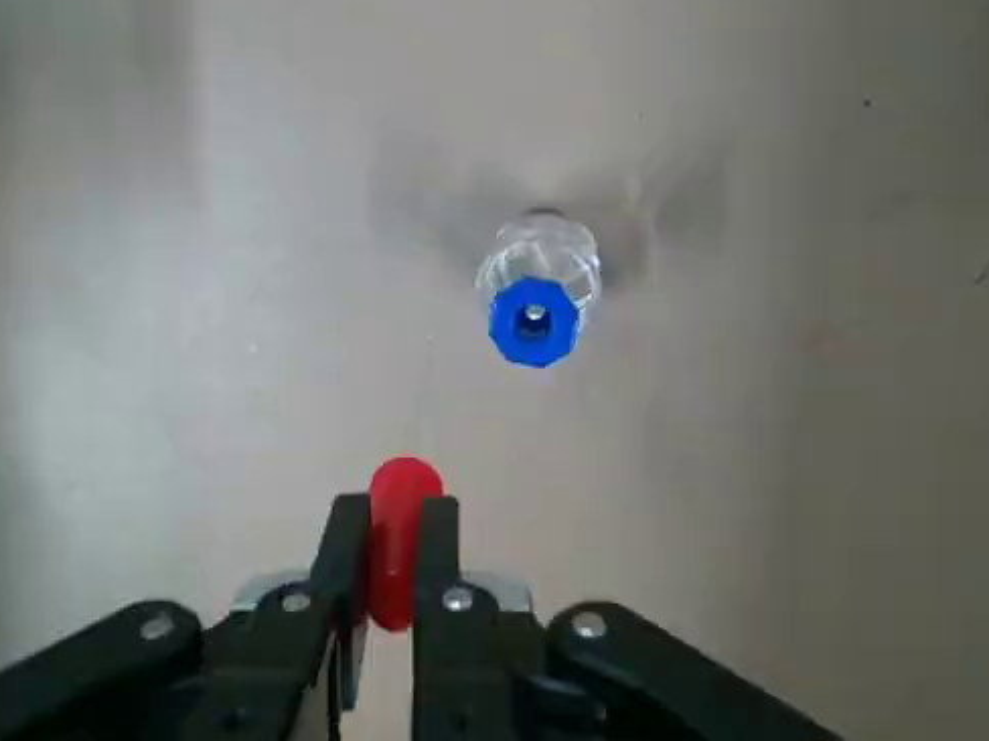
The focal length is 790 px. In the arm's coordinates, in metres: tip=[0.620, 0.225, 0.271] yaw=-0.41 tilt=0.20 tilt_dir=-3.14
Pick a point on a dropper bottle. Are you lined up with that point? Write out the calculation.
Dropper bottle: at (536, 290)
Where the gripper would land: (494, 321)
Error right in the picture ≈ 0.016 m
Error up in the picture ≈ 0.013 m
Picture right, in the arm's axes = (cos(yaw), sin(yaw)) = (cos(-0.41), sin(-0.41)) = (0.917, -0.399)
Picture up, in the arm's axes = (-sin(yaw), cos(yaw)) = (0.399, 0.917)
Move = error right × picture right + error up × picture up = 0.016 × (0.917, -0.399) + 0.013 × (0.399, 0.917) = (0.020, 0.006) m
Goal = tip + move = (0.620, 0.225) + (0.020, 0.006) = (0.640, 0.231) m
Length of the move = √(0.020² + 0.006²) = 0.021 m
Lined up (within 0.02 m)? 0.021 ≥ 0.02, so no
